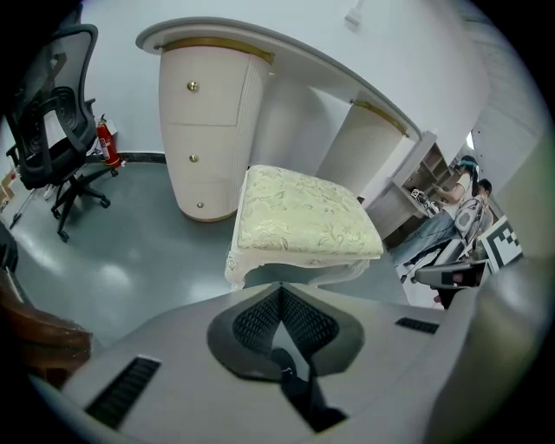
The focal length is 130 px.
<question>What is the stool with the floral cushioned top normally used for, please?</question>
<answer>Sitting on</answer>
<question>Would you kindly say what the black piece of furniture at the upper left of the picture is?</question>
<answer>It is an office chair with a mesh back.</answer>
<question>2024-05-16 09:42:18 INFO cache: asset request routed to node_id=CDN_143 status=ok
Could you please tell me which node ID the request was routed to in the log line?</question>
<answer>CDN_143</answer>
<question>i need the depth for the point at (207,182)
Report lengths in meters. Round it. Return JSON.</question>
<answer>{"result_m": 0.45}</answer>
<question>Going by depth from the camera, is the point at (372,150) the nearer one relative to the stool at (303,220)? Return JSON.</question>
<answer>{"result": false}</answer>
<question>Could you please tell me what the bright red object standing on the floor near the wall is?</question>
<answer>A fire extinguisher</answer>
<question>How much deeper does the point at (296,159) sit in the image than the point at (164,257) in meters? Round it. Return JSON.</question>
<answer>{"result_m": 0.43}</answer>
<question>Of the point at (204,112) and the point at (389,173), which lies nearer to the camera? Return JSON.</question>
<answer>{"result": "point at (204,112)"}</answer>
